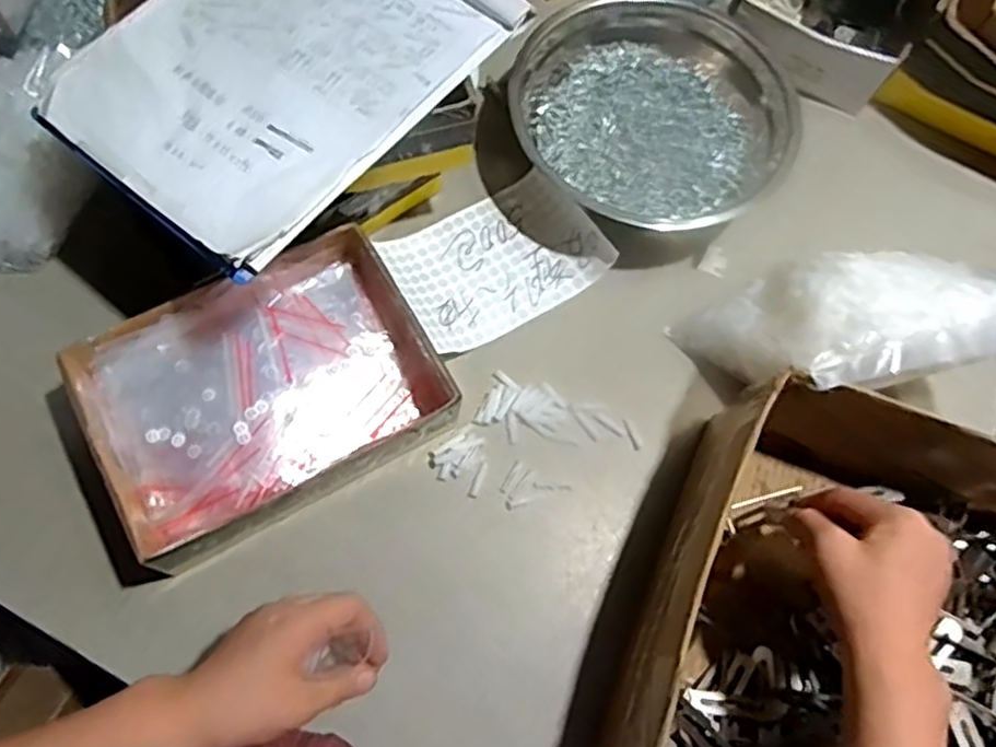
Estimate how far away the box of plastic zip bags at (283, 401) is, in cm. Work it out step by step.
Endpoints: (99, 472), (414, 315)
Actual size ≈ 27.3 cm
Size in the image = sqrt((414 - 99)^2 + (472 - 315)^2) = 352 px
Focal length ≈ 720 px
Distance = focal length * actual size / size in the image = 720 * 27.3 / 352 = 55.8 cm
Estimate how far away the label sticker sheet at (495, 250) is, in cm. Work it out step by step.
Endpoints: (409, 307), (589, 216)
Actual size ≈ 17.8 cm
Size in the image = sqrt((589 - 409)^2 + (307 - 216)^2) = 202 px
Distance = focal length * actual size / size in the image = 720 * 17.8 / 202 = 63.4 cm
